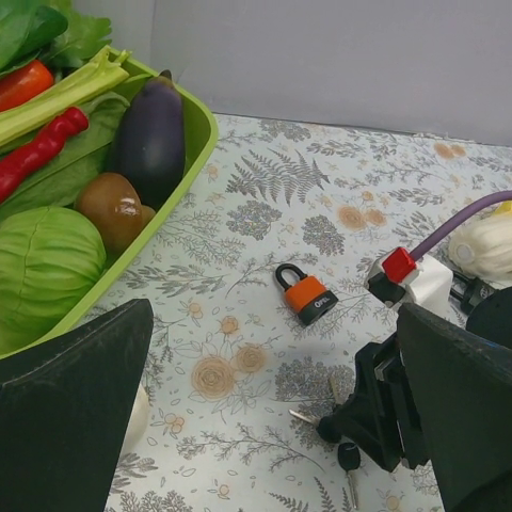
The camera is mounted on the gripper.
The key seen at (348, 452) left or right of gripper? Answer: right
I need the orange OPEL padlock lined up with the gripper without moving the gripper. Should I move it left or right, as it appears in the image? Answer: left
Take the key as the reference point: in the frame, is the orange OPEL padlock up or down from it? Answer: up
